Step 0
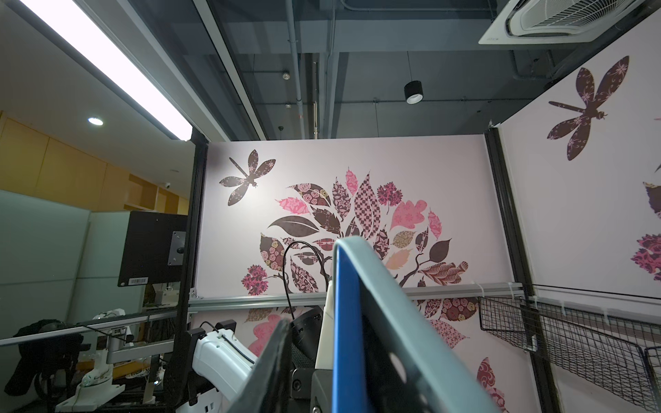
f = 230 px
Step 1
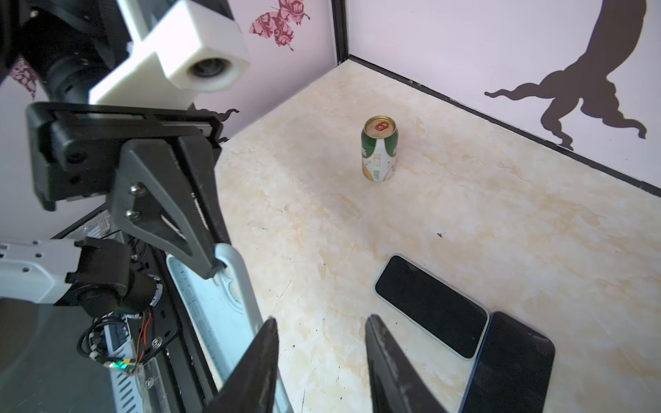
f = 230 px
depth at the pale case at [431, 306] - 0.342m
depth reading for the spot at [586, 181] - 0.410m
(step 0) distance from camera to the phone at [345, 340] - 0.073m
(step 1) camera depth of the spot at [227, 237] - 0.146m
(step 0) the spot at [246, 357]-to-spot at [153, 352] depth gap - 0.319m
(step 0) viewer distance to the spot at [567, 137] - 0.583m
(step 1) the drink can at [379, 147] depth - 0.400m
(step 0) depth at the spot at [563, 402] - 0.628m
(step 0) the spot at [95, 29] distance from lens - 0.422m
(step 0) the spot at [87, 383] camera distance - 0.916m
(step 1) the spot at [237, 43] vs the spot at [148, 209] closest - the spot at [237, 43]
